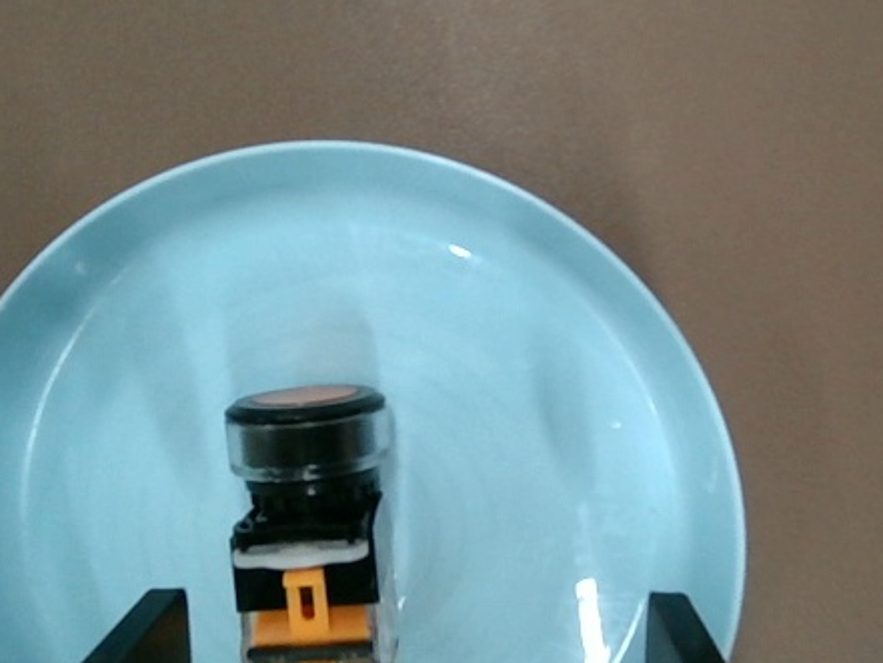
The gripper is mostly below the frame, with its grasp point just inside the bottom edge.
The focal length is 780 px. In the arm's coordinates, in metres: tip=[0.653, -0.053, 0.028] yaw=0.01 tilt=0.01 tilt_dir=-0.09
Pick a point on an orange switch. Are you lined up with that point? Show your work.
Orange switch: pixel (309, 551)
Where the gripper would land: (423, 583)
Error right in the image ≈ -0.022 m
Error up in the image ≈ 0.020 m
Image right, in the arm's axes = (cos(yaw), sin(yaw)) = (cos(0.01), sin(0.01)) = (1.000, 0.010)
Image up, in the arm's axes = (-sin(yaw), cos(yaw)) = (-0.010, 1.000)
Move = error right · image right + error up · image up = -0.022 · (1.000, 0.010) + 0.020 · (-0.010, 1.000) = (-0.022, 0.020) m
Target = tip + move = (0.653, -0.053) + (-0.022, 0.020) = (0.631, -0.033) m
Length of the move = √((-0.022)² + 0.020²) = 0.030 m
Lined up (within 0.02 m)? 0.030 ≥ 0.02, so no
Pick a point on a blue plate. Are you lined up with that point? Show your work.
Blue plate: pixel (63, 391)
Where the gripper would land: (423, 583)
Error right in the image ≈ -0.085 m
Error up in the image ≈ 0.050 m
Image right, in the arm's axes = (cos(yaw), sin(yaw)) = (cos(0.01), sin(0.01)) = (1.000, 0.010)
Image up, in the arm's axes = (-sin(yaw), cos(yaw)) = (-0.010, 1.000)
Move = error right · image right + error up · image up = -0.085 · (1.000, 0.010) + 0.050 · (-0.010, 1.000) = (-0.086, 0.049) m
Target = tip + move = (0.653, -0.053) + (-0.086, 0.049) = (0.567, -0.004) m
Length of the move = √((-0.086)² + 0.049²) = 0.099 m
Lined up (within 0.02 m)? 0.099 ≥ 0.02, so no
